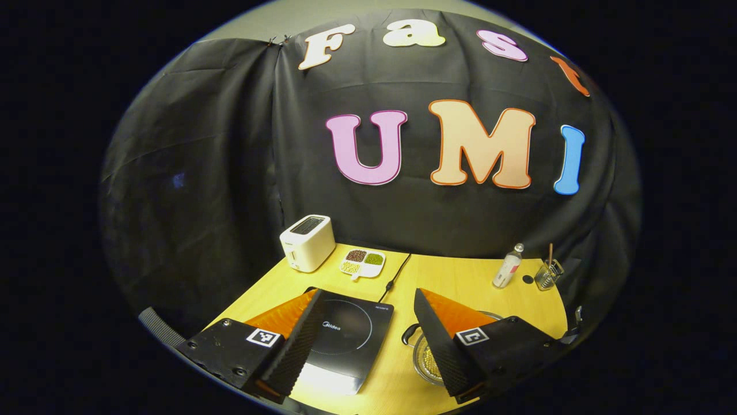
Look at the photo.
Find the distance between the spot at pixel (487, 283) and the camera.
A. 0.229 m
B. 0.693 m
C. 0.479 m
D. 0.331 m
C
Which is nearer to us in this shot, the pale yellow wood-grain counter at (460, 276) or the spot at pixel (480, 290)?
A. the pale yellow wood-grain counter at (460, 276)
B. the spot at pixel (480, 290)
B
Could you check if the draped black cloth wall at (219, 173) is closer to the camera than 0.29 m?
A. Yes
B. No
B
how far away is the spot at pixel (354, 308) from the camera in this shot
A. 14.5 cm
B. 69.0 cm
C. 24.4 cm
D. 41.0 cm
D
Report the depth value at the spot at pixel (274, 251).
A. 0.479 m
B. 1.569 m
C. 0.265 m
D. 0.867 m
D
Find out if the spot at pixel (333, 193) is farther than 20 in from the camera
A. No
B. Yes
B
